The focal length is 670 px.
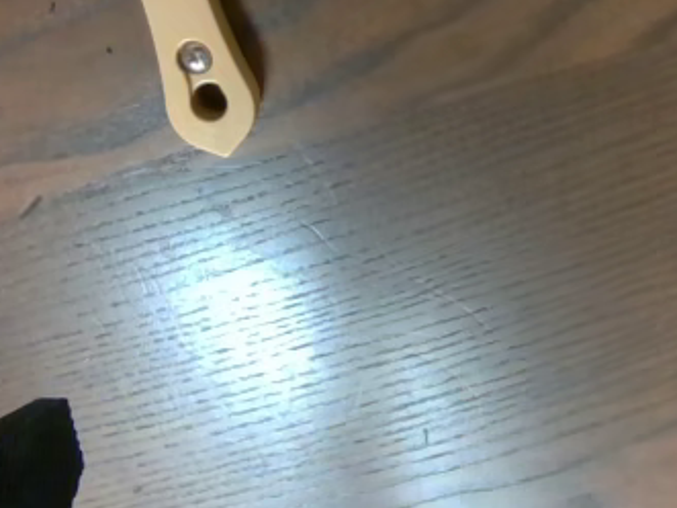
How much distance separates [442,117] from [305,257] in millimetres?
66

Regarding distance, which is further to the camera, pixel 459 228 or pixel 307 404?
pixel 307 404

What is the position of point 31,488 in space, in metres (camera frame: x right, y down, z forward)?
(-0.039, 0.030, 0.090)

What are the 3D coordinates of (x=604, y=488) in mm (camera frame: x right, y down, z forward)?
(112, 98, 277)

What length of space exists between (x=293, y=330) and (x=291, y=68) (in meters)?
0.093

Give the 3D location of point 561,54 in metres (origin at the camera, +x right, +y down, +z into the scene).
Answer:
(0.068, -0.061, 0.194)

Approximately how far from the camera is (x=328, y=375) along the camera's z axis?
0.250 meters

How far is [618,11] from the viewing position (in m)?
0.188

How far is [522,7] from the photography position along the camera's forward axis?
0.616 ft

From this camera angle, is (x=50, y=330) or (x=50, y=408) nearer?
(x=50, y=408)

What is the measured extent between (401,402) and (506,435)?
0.046 metres

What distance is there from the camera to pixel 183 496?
0.277 meters

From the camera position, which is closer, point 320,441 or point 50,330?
point 50,330

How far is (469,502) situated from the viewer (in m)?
0.280

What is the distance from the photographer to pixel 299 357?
0.806 feet

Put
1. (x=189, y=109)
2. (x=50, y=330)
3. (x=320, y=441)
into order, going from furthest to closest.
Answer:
(x=320, y=441) → (x=50, y=330) → (x=189, y=109)

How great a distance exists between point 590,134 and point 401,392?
0.117m

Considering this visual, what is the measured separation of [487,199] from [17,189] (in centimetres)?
15.1

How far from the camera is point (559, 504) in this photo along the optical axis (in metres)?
0.281

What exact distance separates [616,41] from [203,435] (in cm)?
20.2

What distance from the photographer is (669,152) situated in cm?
20.8

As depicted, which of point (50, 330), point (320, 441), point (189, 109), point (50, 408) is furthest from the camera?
point (320, 441)

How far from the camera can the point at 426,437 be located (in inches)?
10.37
